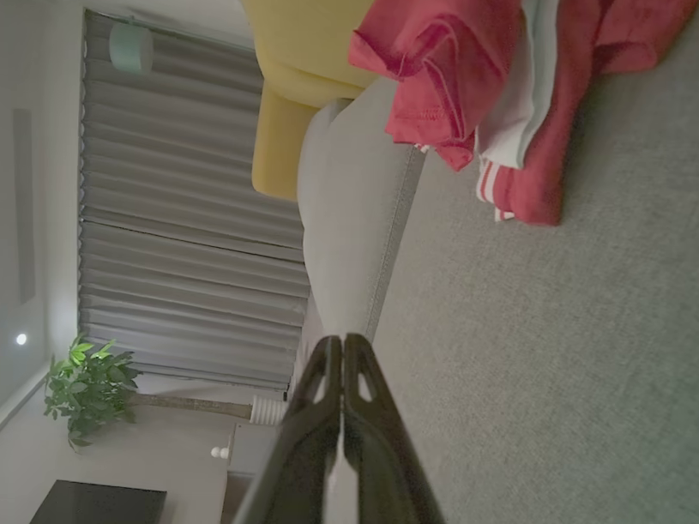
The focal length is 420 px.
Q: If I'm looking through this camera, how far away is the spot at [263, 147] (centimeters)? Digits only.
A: 277.0
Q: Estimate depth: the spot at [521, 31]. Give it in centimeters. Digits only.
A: 17.1
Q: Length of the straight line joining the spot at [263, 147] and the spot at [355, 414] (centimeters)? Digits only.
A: 285.0
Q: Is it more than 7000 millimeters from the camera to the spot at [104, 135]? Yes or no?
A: no
